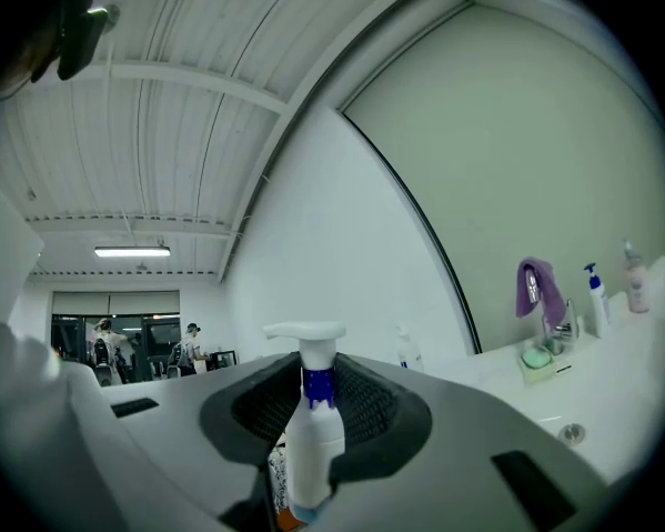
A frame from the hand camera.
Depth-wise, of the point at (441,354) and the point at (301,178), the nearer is the point at (441,354).
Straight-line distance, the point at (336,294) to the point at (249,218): 192.4 centimetres.
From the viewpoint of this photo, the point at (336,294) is 89.0 centimetres away.
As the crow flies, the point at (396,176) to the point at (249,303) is 216.8 centimetres.
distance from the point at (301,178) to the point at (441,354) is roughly 135.5 centimetres
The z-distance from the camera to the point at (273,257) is 149.6 centimetres.
